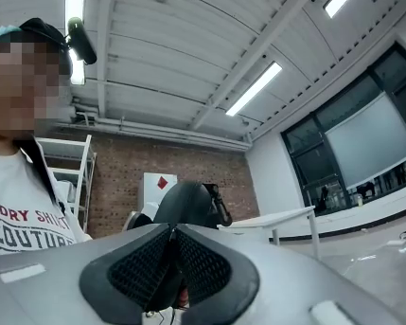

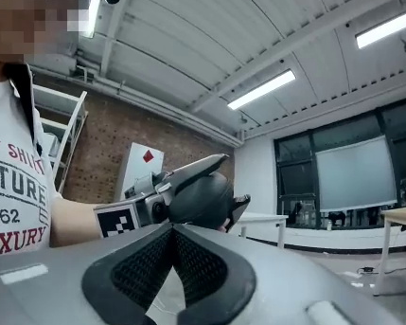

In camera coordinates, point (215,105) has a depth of 3.23 metres.
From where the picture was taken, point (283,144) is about 3.75 metres away.
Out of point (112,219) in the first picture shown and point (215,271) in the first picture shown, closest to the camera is point (215,271) in the first picture shown.
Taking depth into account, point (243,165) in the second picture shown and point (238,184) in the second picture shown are 0.58 metres apart.
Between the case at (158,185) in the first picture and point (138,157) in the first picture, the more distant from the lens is point (138,157) in the first picture.
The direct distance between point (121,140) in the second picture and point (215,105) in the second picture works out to 2.23 metres.
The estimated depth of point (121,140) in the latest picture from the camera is 2.43 metres.
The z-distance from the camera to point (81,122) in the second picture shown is 1.90 metres.
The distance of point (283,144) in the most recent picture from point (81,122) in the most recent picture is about 4.70 metres.
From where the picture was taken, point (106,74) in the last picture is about 2.05 metres away.
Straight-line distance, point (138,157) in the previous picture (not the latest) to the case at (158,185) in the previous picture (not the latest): 1.03 metres.
